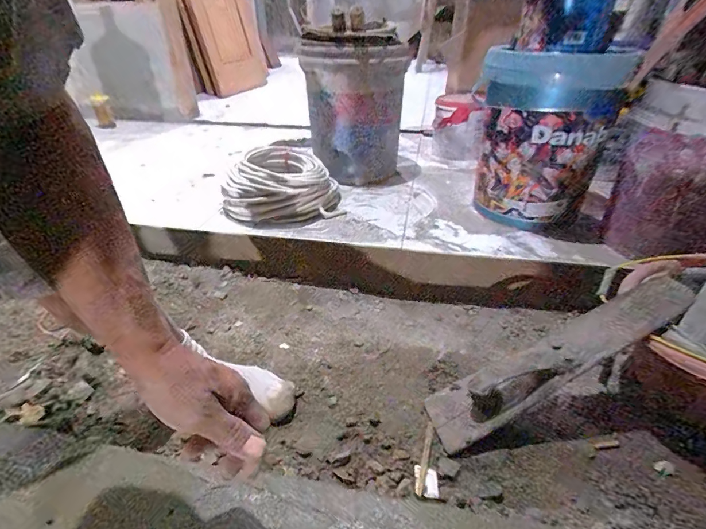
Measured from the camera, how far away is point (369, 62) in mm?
1057

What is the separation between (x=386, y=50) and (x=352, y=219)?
0.468 meters

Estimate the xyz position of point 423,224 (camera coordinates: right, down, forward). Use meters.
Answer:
(0.179, -0.103, 0.979)

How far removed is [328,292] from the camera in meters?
0.957

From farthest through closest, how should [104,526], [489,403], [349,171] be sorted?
1. [349,171]
2. [489,403]
3. [104,526]

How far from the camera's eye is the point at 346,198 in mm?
1108

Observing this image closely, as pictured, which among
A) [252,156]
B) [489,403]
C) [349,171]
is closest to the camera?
[489,403]

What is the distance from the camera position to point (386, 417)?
0.674 meters

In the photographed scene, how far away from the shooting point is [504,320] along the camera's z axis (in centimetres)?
87.9

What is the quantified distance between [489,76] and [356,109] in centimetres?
37.8

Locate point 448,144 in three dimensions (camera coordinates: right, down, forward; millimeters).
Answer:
(375, -472, 1508)

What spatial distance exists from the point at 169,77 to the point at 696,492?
231.7cm

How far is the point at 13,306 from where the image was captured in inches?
33.53

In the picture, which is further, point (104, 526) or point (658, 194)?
point (658, 194)

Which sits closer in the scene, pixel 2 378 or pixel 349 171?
pixel 2 378

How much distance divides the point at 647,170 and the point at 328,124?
0.811 m

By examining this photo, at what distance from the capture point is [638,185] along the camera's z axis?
79.2cm

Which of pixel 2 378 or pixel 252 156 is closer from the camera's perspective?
pixel 2 378

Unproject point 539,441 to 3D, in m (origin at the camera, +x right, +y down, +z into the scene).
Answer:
(0.301, 0.286, 0.620)

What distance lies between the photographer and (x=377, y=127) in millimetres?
1209

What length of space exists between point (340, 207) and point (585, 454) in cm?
77.1

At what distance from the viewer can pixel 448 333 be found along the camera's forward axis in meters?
0.841

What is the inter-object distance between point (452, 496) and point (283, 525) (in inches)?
10.35
